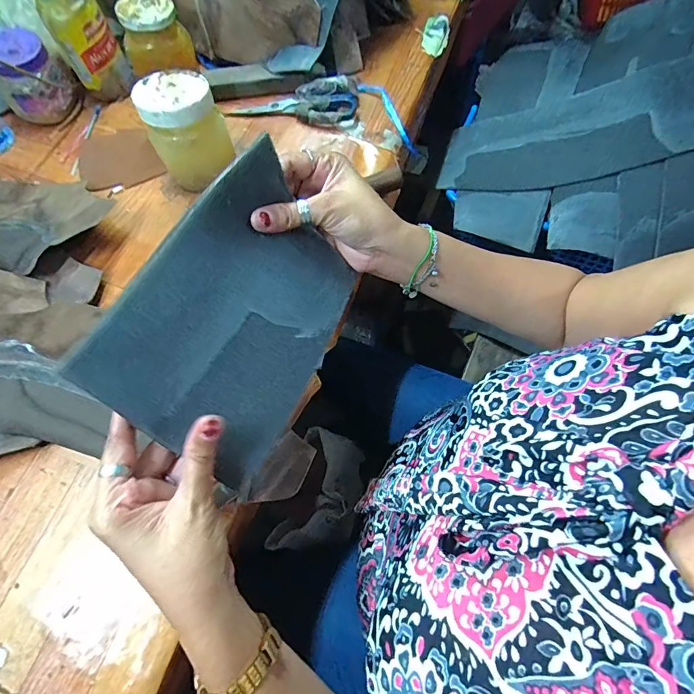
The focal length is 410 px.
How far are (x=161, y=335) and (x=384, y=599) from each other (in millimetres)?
221

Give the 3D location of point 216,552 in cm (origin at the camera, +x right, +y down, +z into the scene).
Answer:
(-8.0, 12.6, 25.3)

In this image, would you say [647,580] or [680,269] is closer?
[647,580]

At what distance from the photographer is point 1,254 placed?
457 mm

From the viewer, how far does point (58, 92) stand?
1.905 ft

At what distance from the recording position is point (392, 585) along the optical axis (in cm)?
26.3

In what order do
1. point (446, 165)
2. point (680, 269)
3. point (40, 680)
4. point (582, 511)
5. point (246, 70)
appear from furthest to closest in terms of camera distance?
point (446, 165) > point (246, 70) > point (40, 680) > point (680, 269) > point (582, 511)

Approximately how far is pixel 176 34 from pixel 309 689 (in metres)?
0.655

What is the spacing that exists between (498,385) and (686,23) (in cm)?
66.1

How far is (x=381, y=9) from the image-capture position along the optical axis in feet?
2.053

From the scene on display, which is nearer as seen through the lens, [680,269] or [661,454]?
[661,454]

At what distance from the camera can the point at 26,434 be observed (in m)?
0.380

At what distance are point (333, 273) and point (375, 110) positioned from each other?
35.8cm

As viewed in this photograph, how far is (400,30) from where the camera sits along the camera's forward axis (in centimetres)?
64.2

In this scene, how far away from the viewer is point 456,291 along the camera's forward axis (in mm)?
377

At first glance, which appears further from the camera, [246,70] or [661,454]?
[246,70]

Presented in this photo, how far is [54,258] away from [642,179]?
75.7 cm

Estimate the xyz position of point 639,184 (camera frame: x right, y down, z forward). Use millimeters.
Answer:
(402, -224, 568)

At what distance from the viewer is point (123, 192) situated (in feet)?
1.735

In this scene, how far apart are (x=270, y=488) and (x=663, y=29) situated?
811 mm

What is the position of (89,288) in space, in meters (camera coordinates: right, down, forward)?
(-0.282, -0.064, 0.452)

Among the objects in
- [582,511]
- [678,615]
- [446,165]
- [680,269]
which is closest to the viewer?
[678,615]

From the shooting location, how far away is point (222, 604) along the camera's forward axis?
0.249 m
